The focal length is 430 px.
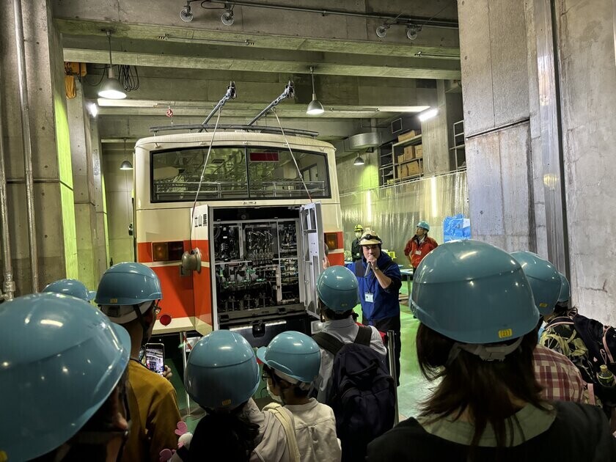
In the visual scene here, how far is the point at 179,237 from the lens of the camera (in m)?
5.08

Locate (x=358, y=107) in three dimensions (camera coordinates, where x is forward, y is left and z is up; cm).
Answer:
(1148, -137, 333)

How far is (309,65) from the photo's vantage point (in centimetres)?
824

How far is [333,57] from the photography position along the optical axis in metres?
8.58

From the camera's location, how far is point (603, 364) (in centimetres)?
208

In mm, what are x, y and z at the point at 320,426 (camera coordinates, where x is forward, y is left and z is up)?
(1843, -56, -845)

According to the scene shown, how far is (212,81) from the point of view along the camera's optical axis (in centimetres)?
1014

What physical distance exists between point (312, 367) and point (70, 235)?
14.0ft

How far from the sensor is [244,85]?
33.7 feet

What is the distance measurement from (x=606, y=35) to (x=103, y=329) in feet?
14.5

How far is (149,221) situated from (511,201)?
412 cm

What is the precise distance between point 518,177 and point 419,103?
8175mm

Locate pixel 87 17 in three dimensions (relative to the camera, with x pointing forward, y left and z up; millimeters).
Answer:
(5445, 2816, 2723)

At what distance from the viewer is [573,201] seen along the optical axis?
3.98 m

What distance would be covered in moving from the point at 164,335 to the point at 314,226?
82.0 inches

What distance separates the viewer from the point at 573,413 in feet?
3.34

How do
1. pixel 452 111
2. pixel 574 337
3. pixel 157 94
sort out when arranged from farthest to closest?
pixel 452 111 → pixel 157 94 → pixel 574 337

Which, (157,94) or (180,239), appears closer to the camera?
(180,239)

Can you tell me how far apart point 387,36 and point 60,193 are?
531 cm

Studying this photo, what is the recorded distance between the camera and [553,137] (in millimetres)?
4090

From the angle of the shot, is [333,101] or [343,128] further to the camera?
[343,128]

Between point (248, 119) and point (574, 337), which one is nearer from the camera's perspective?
point (574, 337)

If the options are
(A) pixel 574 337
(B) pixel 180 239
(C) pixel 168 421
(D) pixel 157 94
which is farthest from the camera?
(D) pixel 157 94
